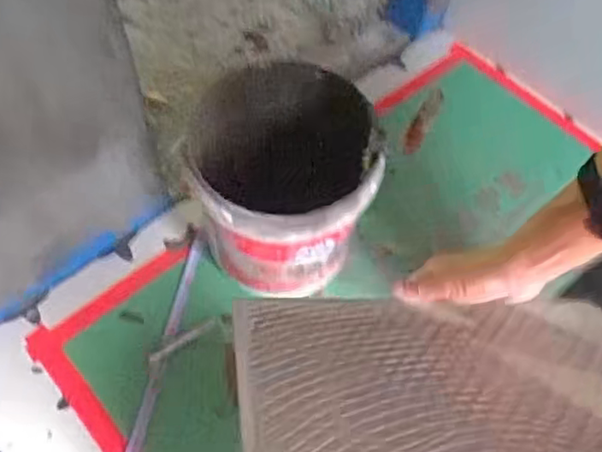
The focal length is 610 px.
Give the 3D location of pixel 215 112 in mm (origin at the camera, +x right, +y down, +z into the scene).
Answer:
(-147, -194, 1021)

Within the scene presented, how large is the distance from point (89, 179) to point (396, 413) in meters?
0.771

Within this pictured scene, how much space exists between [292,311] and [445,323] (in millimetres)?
155

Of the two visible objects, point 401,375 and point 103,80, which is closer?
point 401,375

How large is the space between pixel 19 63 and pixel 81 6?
0.393 feet

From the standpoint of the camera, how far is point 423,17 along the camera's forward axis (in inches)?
58.67

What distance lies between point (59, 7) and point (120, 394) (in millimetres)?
668

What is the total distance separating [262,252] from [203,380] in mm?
291

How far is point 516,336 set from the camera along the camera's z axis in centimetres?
61.4

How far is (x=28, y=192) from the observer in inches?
38.96

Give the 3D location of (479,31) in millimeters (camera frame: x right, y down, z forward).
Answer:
(472, -517, 1585)

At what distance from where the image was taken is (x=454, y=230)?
1.361m

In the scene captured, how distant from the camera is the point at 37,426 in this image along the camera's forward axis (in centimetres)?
106.4

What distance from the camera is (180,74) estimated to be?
1.390 m

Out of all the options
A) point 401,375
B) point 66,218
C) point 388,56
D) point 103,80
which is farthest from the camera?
point 388,56

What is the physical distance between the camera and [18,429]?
41.65 inches

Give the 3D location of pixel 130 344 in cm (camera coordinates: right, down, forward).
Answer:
(-31.8, 21.8, 114.7)

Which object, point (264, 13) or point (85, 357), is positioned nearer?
point (85, 357)

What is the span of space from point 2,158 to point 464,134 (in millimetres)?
910

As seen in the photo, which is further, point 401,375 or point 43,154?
point 43,154

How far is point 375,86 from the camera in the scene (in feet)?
4.918

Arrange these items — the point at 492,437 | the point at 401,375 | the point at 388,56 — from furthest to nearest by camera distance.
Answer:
the point at 388,56, the point at 401,375, the point at 492,437

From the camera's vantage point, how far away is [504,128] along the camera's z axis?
1.338m
